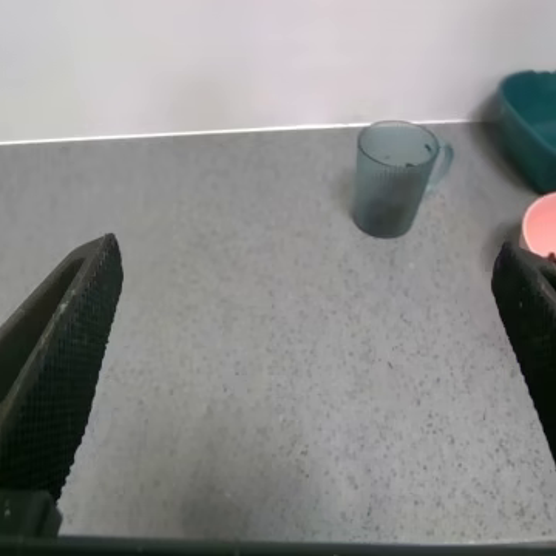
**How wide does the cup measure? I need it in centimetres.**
8.4cm.

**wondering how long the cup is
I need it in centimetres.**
12.3cm.

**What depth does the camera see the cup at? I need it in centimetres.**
55.6cm.

